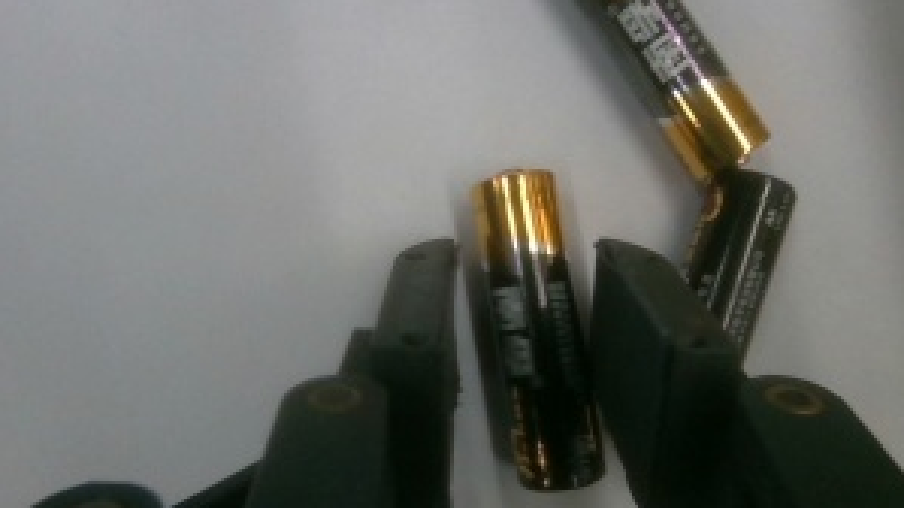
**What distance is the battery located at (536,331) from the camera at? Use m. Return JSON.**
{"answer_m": 0.096}

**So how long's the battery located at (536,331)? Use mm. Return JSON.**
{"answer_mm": 50}

